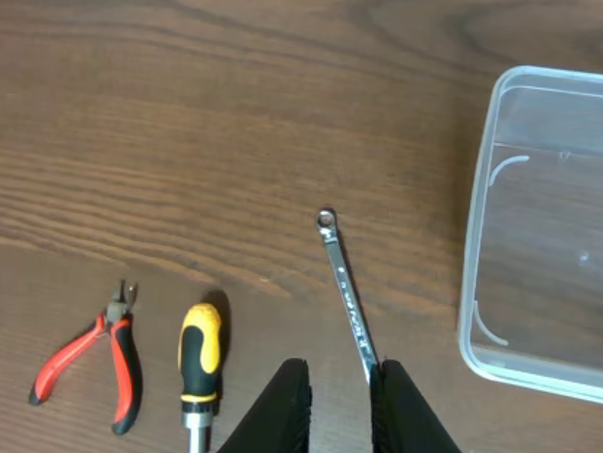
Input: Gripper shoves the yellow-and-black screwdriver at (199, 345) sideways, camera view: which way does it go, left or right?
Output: Left.
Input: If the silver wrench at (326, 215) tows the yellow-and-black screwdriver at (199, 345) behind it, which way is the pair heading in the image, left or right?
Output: Right.
